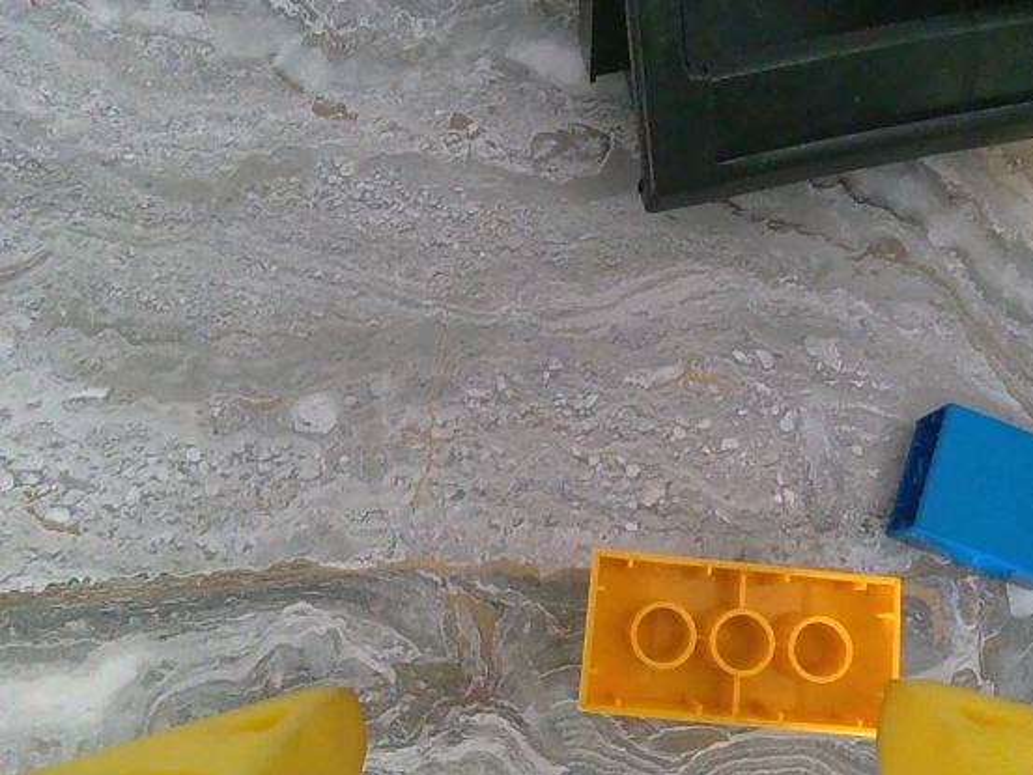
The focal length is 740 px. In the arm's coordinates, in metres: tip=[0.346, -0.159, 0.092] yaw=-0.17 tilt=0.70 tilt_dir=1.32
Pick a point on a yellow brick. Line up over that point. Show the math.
Yellow brick: at (740, 641)
Where the gripper would land: (598, 693)
Offset right in the image ≈ 0.029 m
Offset up in the image ≈ 0.010 m
Image right, in the arm's axes = (cos(yaw), sin(yaw)) = (cos(-0.17), sin(-0.17)) = (0.986, -0.169)
Image up, in the arm's axes = (-sin(yaw), cos(yaw)) = (0.169, 0.986)
Move = offset right * image right + offset up * image up = 0.029 * (0.986, -0.169) + 0.010 * (0.169, 0.986) = (0.030, 0.005) m
New position = tip + move = (0.346, -0.159) + (0.030, 0.005) = (0.376, -0.154) m
Length of the move = sqrt(0.030^2 + 0.005^2) = 0.030 m
Already lined up (within 0.02 m)? 0.030 >= 0.02, so no
